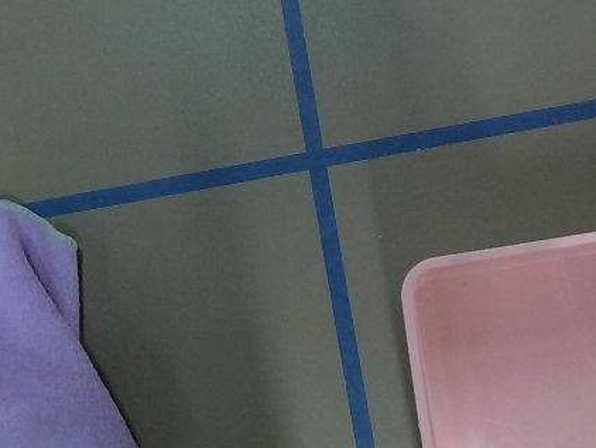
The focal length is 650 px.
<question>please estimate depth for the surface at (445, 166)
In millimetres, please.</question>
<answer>361 mm.</answer>
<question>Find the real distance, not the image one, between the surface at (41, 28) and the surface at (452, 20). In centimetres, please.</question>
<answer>23.5 cm.</answer>
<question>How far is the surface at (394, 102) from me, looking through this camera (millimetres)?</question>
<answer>366 mm.</answer>
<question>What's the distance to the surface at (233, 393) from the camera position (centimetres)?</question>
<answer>36.4 cm.</answer>
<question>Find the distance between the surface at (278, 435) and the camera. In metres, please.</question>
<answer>0.360 m.</answer>
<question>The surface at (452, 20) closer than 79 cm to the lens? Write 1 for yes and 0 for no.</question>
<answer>1</answer>
